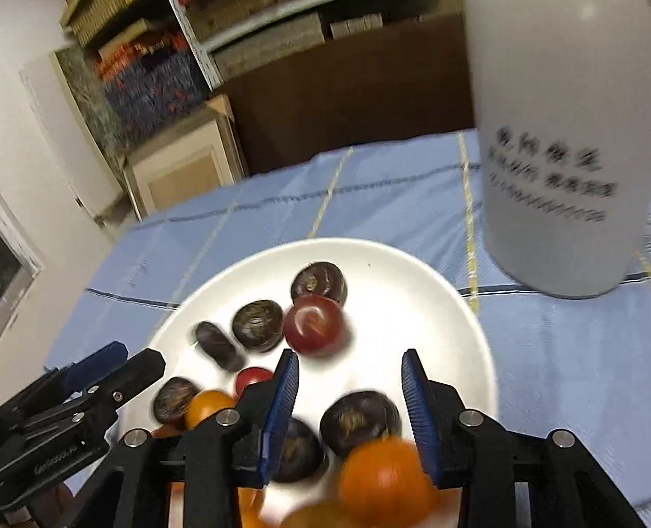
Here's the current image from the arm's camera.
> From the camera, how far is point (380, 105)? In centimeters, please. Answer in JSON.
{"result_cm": 86.0}
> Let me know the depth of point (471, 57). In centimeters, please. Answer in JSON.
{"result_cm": 15.0}
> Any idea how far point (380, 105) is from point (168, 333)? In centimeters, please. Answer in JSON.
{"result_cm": 86.3}
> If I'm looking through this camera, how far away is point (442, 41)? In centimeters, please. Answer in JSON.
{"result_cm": 68.5}
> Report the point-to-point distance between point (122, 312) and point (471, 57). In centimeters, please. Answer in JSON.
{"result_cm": 47.0}
